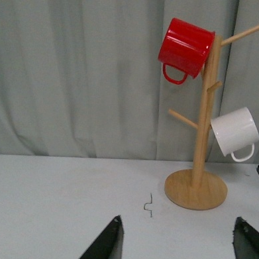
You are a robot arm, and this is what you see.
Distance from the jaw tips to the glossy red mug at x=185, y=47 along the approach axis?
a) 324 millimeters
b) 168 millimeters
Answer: a
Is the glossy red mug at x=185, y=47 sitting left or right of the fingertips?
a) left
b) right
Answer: b
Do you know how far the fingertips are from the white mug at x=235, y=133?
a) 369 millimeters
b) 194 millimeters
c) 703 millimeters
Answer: a
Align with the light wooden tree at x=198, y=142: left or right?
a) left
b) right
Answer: b
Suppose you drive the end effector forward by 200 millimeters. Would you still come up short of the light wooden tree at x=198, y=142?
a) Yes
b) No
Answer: a
